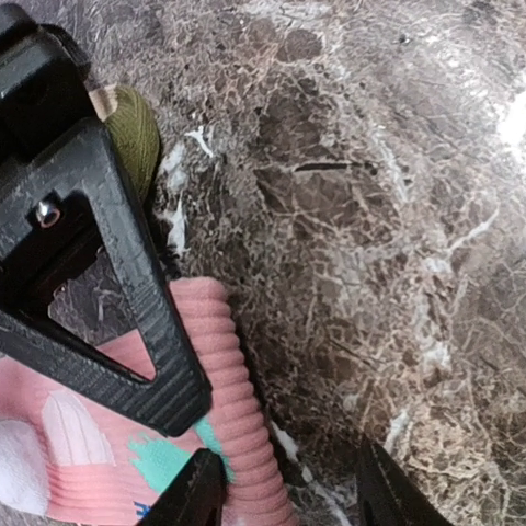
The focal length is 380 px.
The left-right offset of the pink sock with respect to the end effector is 8.4 cm to the left.
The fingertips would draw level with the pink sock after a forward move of 2.5 cm.
